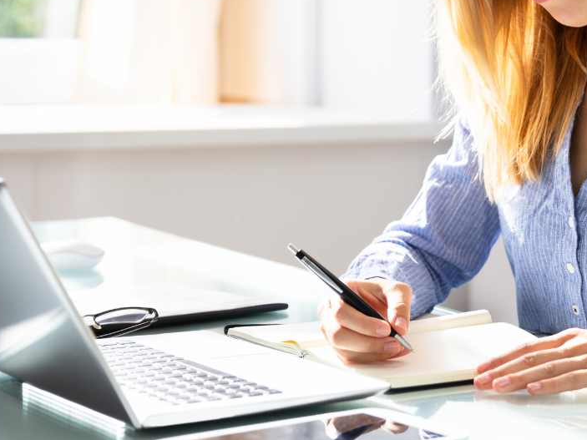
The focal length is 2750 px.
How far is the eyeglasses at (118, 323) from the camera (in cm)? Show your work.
Edges: (90, 327), (158, 312)
Actual span ~ 5.9 cm
Span in pixels = sqrt((158 - 90)**2 + (327 - 312)**2) = 70 px
Distance from the camera = focal length * actual span / span in pixels = 2750 * 5.9 / 70 = 231.8 cm
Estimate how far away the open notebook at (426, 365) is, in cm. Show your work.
Edges: (254, 344), (520, 328)
Actual span ~ 21.7 cm
Span in pixels = sqrt((520 - 254)**2 + (344 - 328)**2) = 266 px
Distance from the camera = focal length * actual span / span in pixels = 2750 * 21.7 / 266 = 224.3 cm
